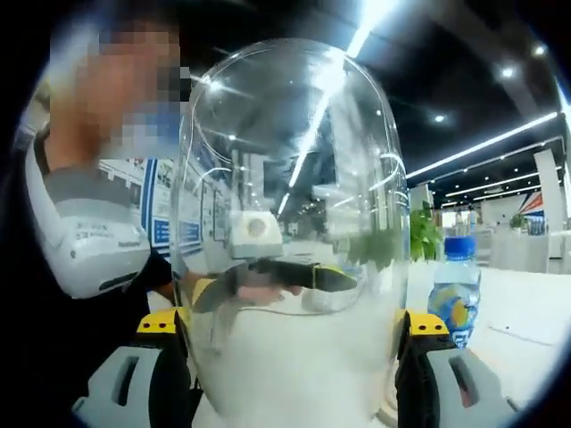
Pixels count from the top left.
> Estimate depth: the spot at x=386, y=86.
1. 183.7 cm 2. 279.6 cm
1
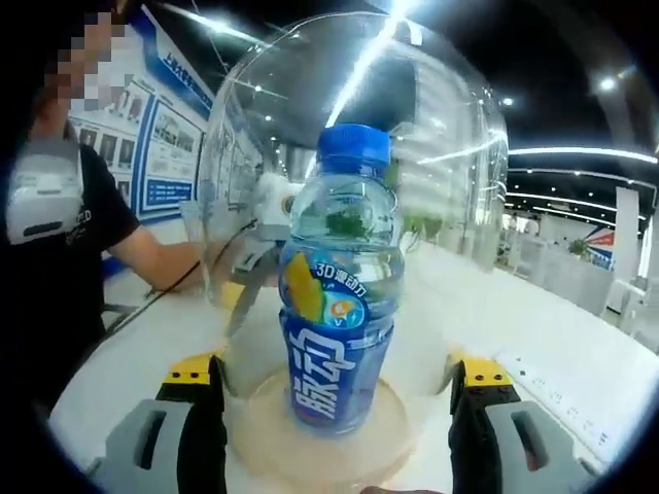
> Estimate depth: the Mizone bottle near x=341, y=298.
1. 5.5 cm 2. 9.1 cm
2
